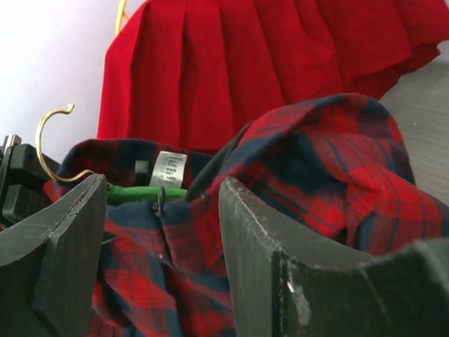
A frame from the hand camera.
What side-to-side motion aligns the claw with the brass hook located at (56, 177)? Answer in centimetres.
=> left by 8.3 cm
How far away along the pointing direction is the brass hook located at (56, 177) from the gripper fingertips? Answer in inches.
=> 3.3 in
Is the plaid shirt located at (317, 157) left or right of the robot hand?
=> right
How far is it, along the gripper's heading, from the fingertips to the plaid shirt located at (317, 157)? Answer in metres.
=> 0.067 m
